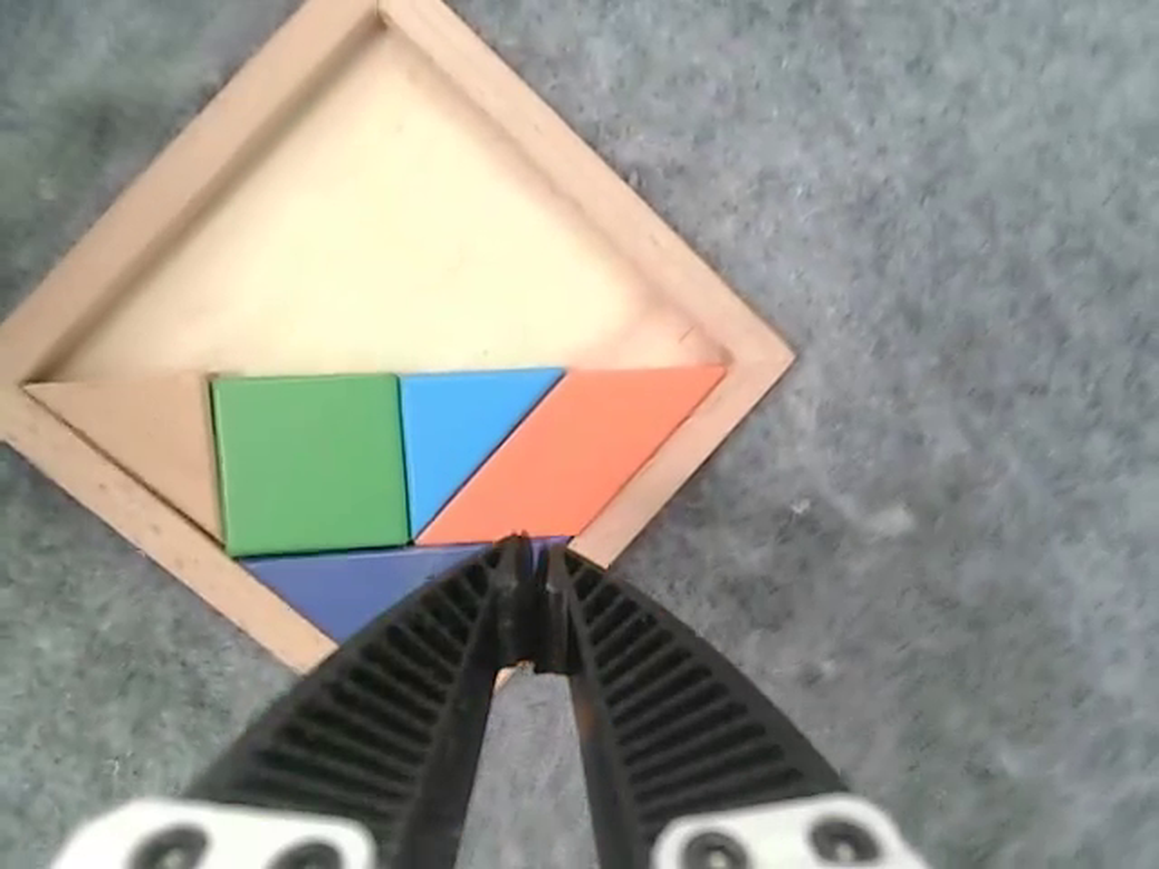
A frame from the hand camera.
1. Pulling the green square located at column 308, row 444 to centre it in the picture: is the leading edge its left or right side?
right
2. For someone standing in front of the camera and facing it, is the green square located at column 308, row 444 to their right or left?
right
